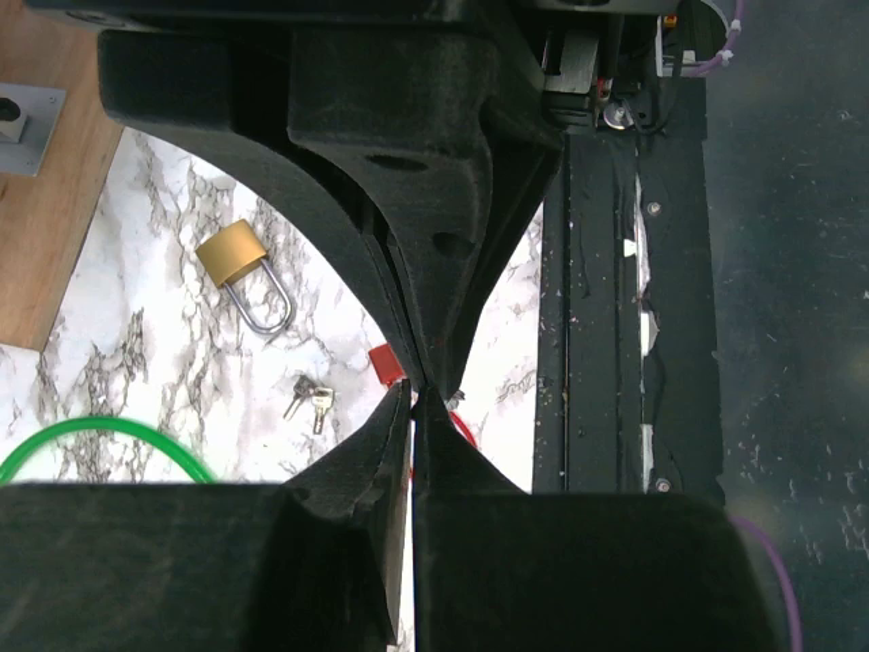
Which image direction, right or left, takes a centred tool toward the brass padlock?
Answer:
left
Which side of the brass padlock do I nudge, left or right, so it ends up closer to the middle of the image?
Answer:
left
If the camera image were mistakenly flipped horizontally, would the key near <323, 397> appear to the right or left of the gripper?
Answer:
right
